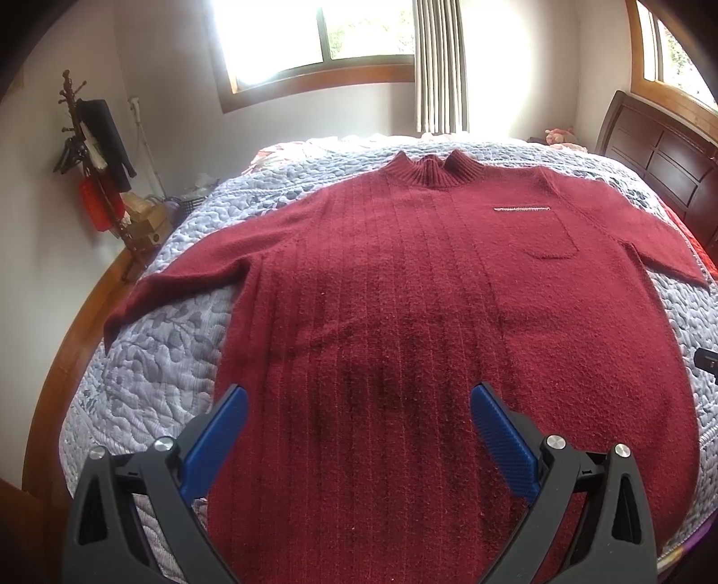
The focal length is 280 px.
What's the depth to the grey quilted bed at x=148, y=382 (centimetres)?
Estimated at 20.5 centimetres.
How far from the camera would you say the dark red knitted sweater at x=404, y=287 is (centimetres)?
23.4 centimetres.
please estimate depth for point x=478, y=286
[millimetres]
222 millimetres.
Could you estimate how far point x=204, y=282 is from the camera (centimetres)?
Its depth is about 25.3 centimetres.
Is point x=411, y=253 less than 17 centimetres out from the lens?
no
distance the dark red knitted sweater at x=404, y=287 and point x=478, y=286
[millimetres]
Estimated: 65 millimetres.
